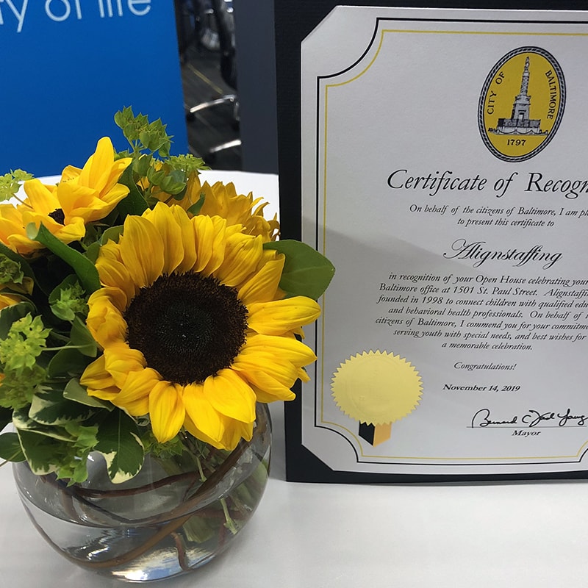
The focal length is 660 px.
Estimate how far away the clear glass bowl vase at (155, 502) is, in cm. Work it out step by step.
Opposite edges: (20, 499), (270, 439)
Physical span ≈ 17.4 cm
Apparent span = sqrt((270 - 20)^2 + (499 - 439)^2) = 257 px
Depth = focal length * physical span / apparent span = 660 * 17.4 / 257 = 44.7 cm
